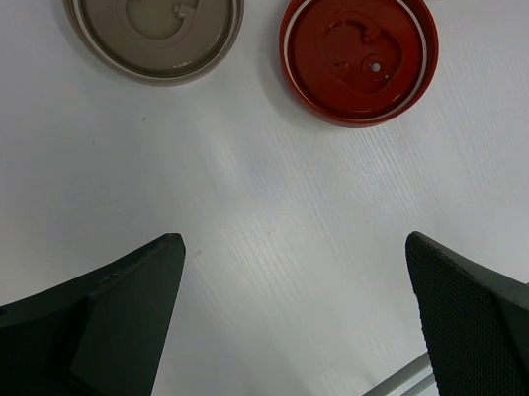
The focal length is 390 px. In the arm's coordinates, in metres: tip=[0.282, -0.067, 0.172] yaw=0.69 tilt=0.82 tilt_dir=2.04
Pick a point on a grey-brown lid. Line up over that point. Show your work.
Grey-brown lid: pixel (159, 17)
Going straight down, the gripper lands at: (247, 203)
Error right in the image ~ -0.062 m
Error up in the image ~ 0.133 m
Image right, in the arm's axes = (cos(yaw), sin(yaw)) = (cos(0.69), sin(0.69)) = (0.771, 0.637)
Image up, in the arm's axes = (-sin(yaw), cos(yaw)) = (-0.637, 0.771)
Move = error right * image right + error up * image up = -0.062 * (0.771, 0.637) + 0.133 * (-0.637, 0.771) = (-0.133, 0.063) m
Goal = tip + move = (0.282, -0.067) + (-0.133, 0.063) = (0.149, -0.004) m
Length of the move = sqrt((-0.133)**2 + 0.063**2) = 0.147 m
Already lined up (within 0.02 m)? 0.147 >= 0.02, so no
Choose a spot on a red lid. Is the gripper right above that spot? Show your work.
Red lid: pixel (359, 35)
Going straight down, the gripper lands at: (247, 203)
Error right in the image ~ 0.084 m
Error up in the image ~ 0.128 m
Image right, in the arm's axes = (cos(yaw), sin(yaw)) = (cos(0.69), sin(0.69)) = (0.771, 0.637)
Image up, in the arm's axes = (-sin(yaw), cos(yaw)) = (-0.637, 0.771)
Move = error right * image right + error up * image up = 0.084 * (0.771, 0.637) + 0.128 * (-0.637, 0.771) = (-0.017, 0.152) m
Goal = tip + move = (0.282, -0.067) + (-0.017, 0.152) = (0.265, 0.085) m
Length of the move = sqrt((-0.017)**2 + 0.152**2) = 0.153 m
Lined up (within 0.02 m)? 0.153 >= 0.02, so no
